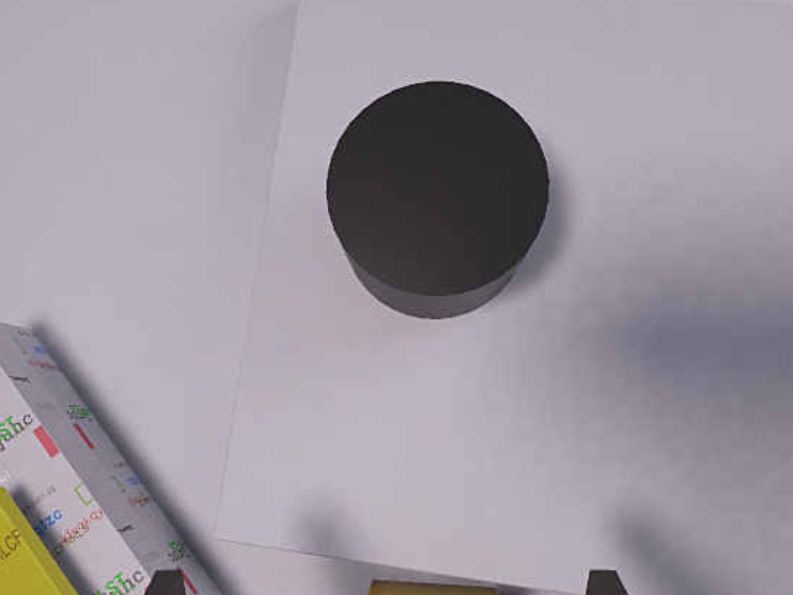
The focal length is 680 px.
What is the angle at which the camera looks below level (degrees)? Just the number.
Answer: 79
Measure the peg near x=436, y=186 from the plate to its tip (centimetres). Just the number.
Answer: 3.5
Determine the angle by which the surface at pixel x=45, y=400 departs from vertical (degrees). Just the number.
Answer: 0
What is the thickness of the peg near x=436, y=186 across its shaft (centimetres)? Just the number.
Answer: 5.2
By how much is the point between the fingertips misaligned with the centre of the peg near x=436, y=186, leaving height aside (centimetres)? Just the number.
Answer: 8.5
